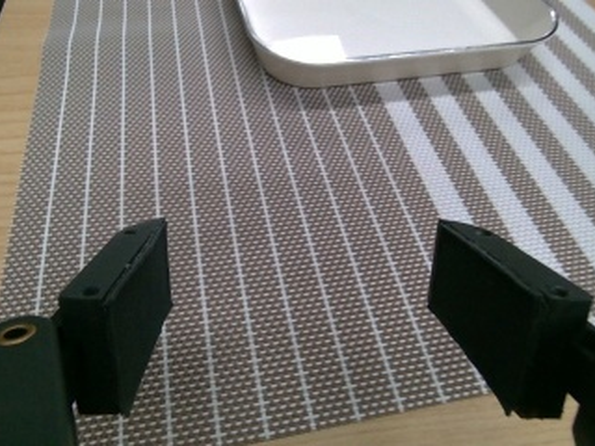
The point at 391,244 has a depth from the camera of 6 inches.
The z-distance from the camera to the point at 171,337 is 5 inches.
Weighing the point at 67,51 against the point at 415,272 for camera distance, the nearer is the point at 415,272.
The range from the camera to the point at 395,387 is 5 inches.
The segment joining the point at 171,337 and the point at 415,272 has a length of 3 inches.
